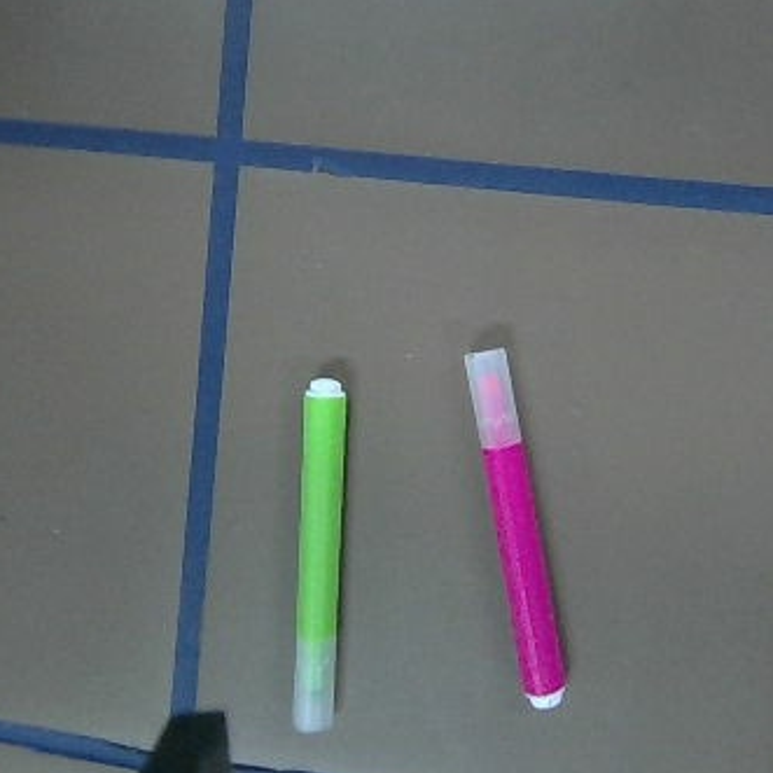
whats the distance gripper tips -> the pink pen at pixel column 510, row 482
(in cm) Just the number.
23.9
